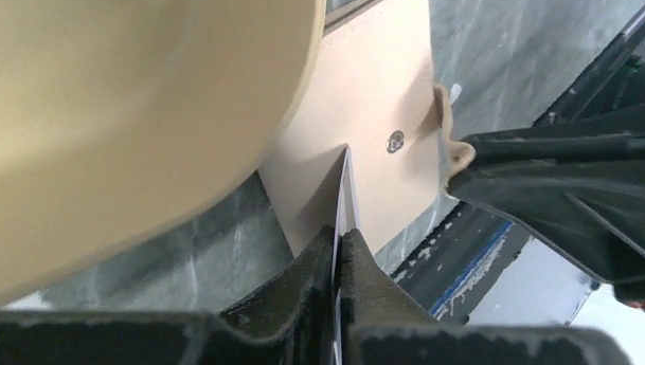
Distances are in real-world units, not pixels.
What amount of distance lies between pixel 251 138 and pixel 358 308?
38 millimetres

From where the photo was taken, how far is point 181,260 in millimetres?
143

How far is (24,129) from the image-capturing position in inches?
3.88

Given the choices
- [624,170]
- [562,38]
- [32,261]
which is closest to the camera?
[32,261]

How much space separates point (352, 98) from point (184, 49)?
0.057 metres

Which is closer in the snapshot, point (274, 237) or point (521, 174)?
point (521, 174)

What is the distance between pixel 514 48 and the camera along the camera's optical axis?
0.230 m

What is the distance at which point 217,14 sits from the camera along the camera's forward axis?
0.333ft

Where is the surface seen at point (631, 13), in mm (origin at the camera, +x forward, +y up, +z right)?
(335, 132, 241)

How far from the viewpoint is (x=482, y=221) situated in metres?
0.288

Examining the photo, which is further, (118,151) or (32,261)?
(118,151)

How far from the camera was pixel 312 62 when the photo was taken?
0.088 m

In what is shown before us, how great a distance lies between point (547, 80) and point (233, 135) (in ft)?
0.814

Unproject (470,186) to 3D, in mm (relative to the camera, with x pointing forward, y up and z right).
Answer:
(149, -1, 50)

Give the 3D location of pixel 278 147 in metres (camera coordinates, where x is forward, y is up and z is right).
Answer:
(0.136, 0.010, -0.013)

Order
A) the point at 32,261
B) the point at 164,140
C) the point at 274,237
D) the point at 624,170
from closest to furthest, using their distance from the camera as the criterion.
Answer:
the point at 32,261
the point at 164,140
the point at 624,170
the point at 274,237

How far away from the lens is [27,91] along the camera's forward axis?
9.7cm

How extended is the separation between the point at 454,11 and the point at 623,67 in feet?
0.771

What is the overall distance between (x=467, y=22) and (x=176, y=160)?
0.152 metres

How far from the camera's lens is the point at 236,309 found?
86 millimetres

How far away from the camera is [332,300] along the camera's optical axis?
0.108 meters

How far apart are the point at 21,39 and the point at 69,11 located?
0.011 metres
